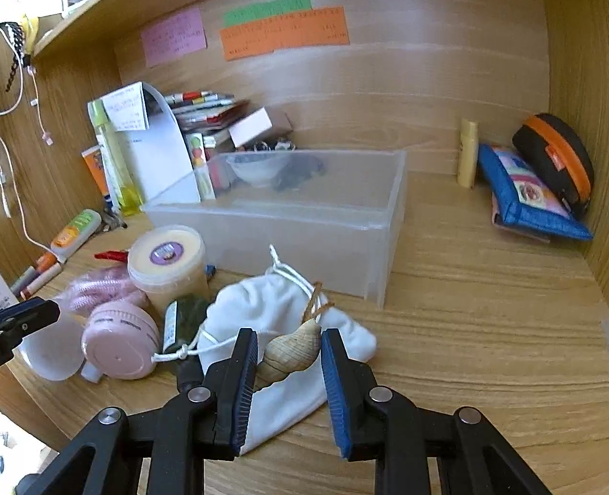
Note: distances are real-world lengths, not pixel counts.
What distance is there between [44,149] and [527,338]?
69.2 centimetres

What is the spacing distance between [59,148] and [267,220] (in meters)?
0.46

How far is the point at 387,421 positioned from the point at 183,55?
0.59 meters

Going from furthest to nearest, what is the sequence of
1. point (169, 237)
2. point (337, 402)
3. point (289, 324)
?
point (169, 237), point (289, 324), point (337, 402)

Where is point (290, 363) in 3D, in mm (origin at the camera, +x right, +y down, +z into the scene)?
(-5, 46, 111)

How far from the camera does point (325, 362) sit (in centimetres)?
10.2

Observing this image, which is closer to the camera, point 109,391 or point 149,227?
point 109,391

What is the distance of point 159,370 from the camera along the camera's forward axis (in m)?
0.20

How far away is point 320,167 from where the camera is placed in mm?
358

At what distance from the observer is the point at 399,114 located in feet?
1.35

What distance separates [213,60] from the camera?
42.9cm

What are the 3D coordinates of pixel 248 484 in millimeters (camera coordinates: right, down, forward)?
(-30, 136, 129)

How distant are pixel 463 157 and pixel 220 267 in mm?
361

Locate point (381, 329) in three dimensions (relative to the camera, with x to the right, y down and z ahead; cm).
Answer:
(6.0, 6.2, 21.7)

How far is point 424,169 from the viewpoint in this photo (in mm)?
446

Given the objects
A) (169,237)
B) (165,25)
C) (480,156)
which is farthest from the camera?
(165,25)

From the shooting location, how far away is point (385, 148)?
1.471 feet

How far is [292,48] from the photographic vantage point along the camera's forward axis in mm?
392

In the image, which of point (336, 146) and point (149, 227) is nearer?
point (149, 227)

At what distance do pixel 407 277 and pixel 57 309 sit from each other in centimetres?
30.6

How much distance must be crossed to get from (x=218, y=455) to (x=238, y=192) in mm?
407

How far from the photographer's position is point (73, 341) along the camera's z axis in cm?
19.0
